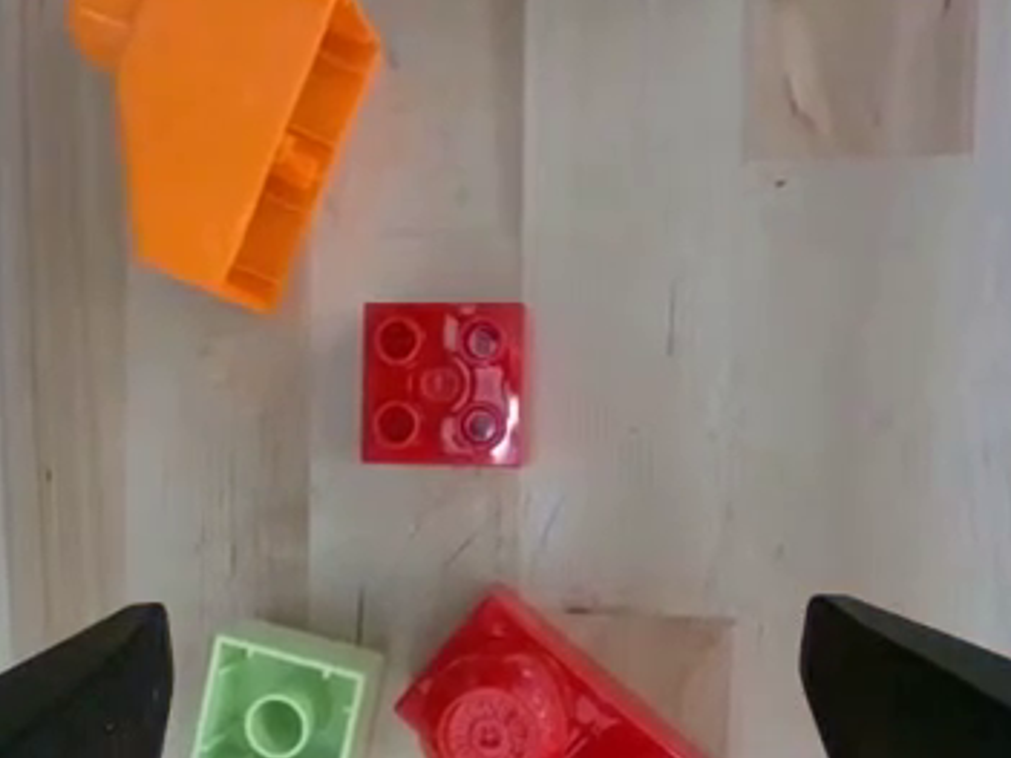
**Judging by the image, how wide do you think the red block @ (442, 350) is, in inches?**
1.2 inches

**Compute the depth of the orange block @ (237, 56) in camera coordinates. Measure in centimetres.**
17.3 centimetres

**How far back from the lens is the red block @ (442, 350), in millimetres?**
180 millimetres

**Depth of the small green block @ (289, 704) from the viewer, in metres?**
0.190 metres

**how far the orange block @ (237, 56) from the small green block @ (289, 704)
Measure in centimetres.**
12.4 centimetres

